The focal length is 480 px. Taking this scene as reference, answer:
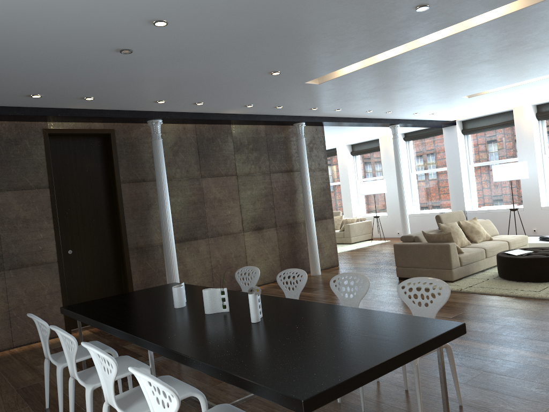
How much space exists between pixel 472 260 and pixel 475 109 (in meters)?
4.66

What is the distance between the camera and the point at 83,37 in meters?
3.87

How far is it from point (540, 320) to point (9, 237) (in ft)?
20.5

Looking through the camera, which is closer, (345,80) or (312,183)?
(345,80)

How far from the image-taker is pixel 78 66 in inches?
180

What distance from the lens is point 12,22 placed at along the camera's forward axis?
136 inches

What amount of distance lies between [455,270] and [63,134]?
5932mm

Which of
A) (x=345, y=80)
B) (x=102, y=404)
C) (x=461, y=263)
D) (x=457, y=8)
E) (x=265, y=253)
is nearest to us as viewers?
(x=102, y=404)

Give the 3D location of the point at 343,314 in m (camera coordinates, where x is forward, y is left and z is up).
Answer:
(3.03, -0.44, -0.69)

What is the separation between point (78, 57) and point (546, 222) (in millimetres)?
10352

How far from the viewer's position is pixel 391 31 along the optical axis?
4.59 metres

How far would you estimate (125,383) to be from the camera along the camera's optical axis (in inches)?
170

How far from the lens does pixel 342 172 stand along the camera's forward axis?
50.5ft

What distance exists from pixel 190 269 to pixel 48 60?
13.6ft

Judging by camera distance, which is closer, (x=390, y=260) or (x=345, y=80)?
(x=345, y=80)

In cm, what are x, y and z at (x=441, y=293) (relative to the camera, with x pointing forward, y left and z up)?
(323, -113, -60)

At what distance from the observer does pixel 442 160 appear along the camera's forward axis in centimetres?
1300

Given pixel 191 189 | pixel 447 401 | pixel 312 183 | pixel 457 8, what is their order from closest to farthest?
pixel 447 401 < pixel 457 8 < pixel 191 189 < pixel 312 183

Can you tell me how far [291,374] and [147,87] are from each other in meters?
4.40

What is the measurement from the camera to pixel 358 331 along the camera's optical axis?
103 inches

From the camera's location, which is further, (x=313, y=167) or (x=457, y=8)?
(x=313, y=167)

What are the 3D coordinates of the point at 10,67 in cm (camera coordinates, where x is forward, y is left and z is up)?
(439, 244, 128)

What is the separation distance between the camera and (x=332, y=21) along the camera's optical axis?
4.15 meters
